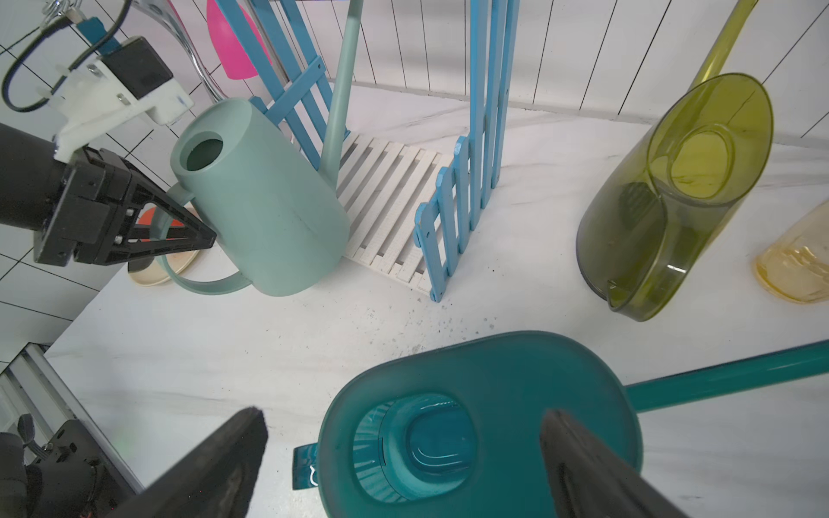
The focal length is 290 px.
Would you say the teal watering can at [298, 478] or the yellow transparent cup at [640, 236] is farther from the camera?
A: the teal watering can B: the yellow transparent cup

B

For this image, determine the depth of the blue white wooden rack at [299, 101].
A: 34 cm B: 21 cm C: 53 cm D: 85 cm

C

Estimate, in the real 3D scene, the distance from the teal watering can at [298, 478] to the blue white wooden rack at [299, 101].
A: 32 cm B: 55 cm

B

